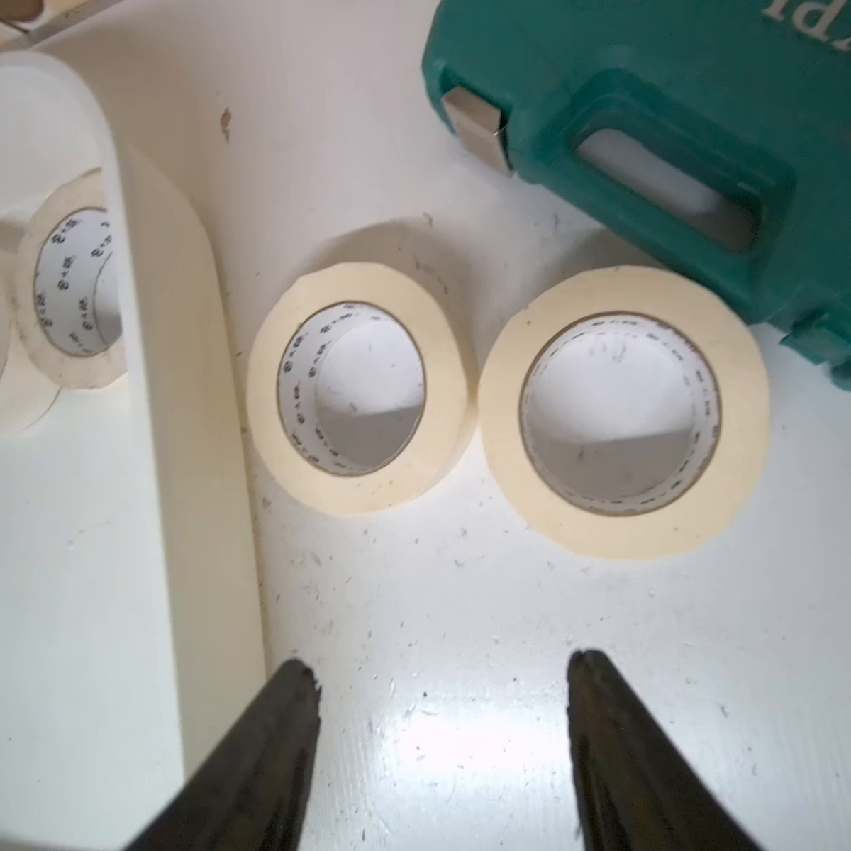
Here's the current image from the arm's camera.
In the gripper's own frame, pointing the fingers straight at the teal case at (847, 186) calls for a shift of 14.1 centimeters to the right and 8.2 centimeters up.
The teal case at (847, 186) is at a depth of 16.8 centimeters.
